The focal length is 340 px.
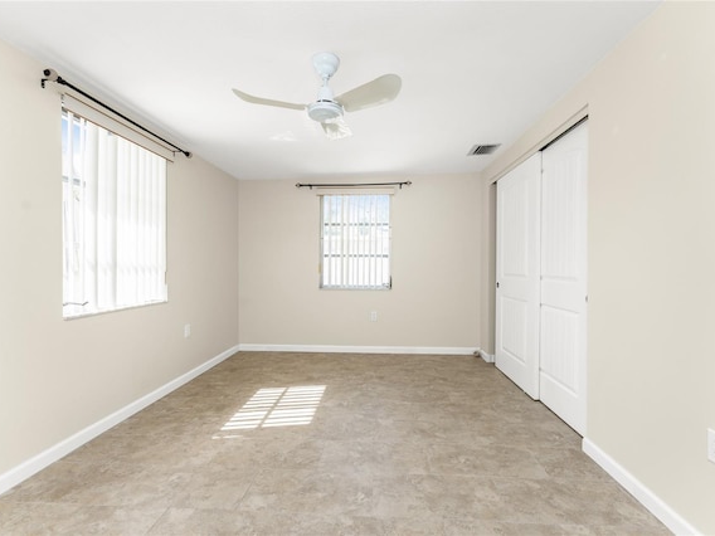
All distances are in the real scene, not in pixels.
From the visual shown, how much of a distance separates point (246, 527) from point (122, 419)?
1655 millimetres

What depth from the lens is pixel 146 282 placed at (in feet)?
9.58

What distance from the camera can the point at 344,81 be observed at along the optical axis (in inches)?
81.8

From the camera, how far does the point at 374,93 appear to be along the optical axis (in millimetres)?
1793

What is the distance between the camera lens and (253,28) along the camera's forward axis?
166cm

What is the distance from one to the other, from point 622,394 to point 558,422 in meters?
0.88

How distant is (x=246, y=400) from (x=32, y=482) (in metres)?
1.36

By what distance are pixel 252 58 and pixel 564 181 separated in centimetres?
229

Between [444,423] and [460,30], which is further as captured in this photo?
[444,423]

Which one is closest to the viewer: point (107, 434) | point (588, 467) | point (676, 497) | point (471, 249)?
point (676, 497)

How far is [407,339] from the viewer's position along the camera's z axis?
448 cm

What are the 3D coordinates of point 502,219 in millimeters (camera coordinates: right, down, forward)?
(1627, -539, 3730)

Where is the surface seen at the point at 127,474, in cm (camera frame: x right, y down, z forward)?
(-126, 114, 188)

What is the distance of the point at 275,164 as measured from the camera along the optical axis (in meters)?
3.91

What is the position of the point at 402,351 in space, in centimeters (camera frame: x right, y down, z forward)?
(60, 111, 447)

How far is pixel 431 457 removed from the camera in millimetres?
2026

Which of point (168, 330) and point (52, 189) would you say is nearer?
point (52, 189)

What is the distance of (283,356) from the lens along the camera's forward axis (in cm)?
435

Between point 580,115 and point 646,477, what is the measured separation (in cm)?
208

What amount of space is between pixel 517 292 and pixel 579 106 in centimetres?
178

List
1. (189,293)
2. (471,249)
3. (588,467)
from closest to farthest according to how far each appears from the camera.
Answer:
(588,467), (189,293), (471,249)

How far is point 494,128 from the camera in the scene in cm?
289

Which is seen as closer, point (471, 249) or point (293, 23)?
point (293, 23)
